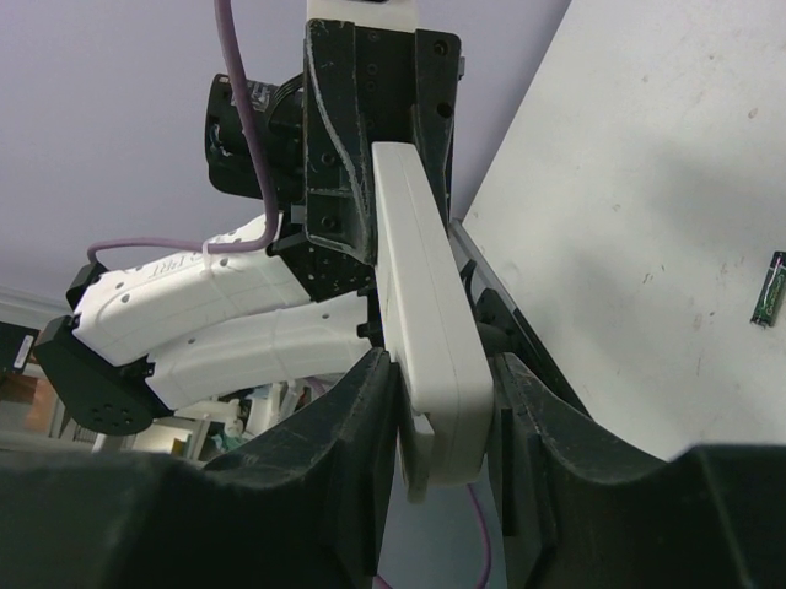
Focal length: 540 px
**If a robot wrongly reported which side of the bar at column 421, row 295 the black battery at column 773, row 288 is on, what did it report, left or right?**
left

**A person facing toward the camera: which side of the bar at column 421, row 295 is the black battery at column 773, row 288 on for them, right or left?**
left

**If a cord tied at the lens exactly reached the black battery at column 773, row 288, would it be too short for the bar at column 421, row 295?**
no

**In a re-render with exponential distance fog, which would show weaker contrast, the black battery at column 773, row 288 or the bar at column 421, row 295?**
the black battery

